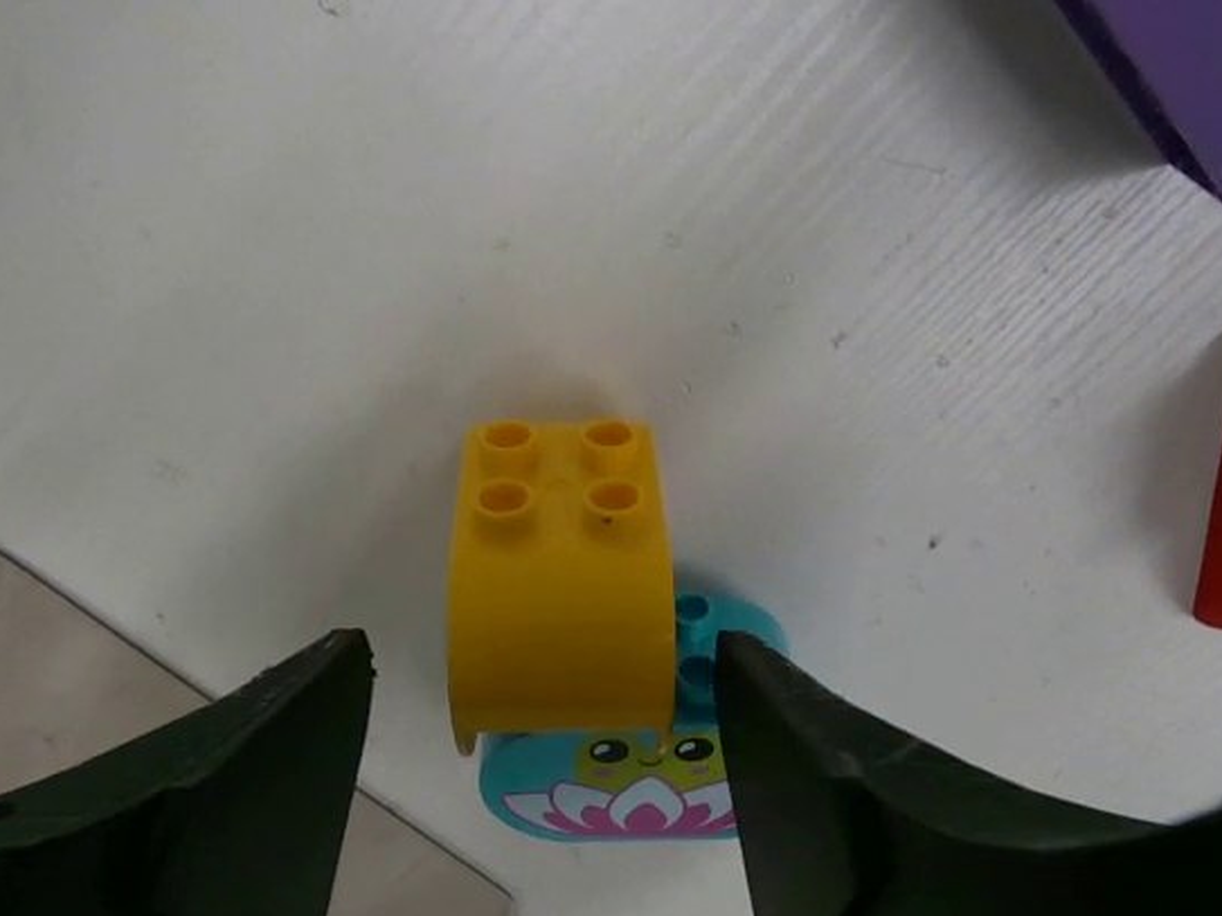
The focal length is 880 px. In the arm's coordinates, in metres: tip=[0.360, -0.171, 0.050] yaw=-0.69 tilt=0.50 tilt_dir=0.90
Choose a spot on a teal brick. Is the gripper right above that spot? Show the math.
Teal brick: at (622, 793)
Spot straight below the gripper: (536, 648)
Error right in the image ≈ 0.015 m
Error up in the image ≈ -0.032 m
Image right, in the arm's axes = (cos(yaw), sin(yaw)) = (cos(-0.69), sin(-0.69)) = (0.771, -0.637)
Image up, in the arm's axes = (-sin(yaw), cos(yaw)) = (0.637, 0.771)
Move = error right · image right + error up · image up = 0.015 · (0.771, -0.637) + (-0.032) · (0.637, 0.771) = (-0.009, -0.034) m
Goal = tip + move = (0.360, -0.171) + (-0.009, -0.034) = (0.351, -0.205) m
Length of the move = √((-0.009)² + (-0.034)²) = 0.035 m
Lined up (within 0.02 m)? 0.035 ≥ 0.02, so no
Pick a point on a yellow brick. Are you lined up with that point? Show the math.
Yellow brick: at (565, 575)
Spot straight below the gripper: (536, 648)
Error right in the image ≈ 0.006 m
Error up in the image ≈ 0.021 m
Image right, in the arm's axes = (cos(yaw), sin(yaw)) = (cos(-0.69), sin(-0.69)) = (0.771, -0.637)
Image up, in the arm's axes = (-sin(yaw), cos(yaw)) = (0.637, 0.771)
Move = error right · image right + error up · image up = 0.006 · (0.771, -0.637) + 0.021 · (0.637, 0.771) = (0.018, 0.012) m
Goal = tip + move = (0.360, -0.171) + (0.018, 0.012) = (0.378, -0.159) m
Length of the move = √(0.018² + 0.012²) = 0.022 m
Lined up (within 0.02 m)? 0.022 ≥ 0.02, so no
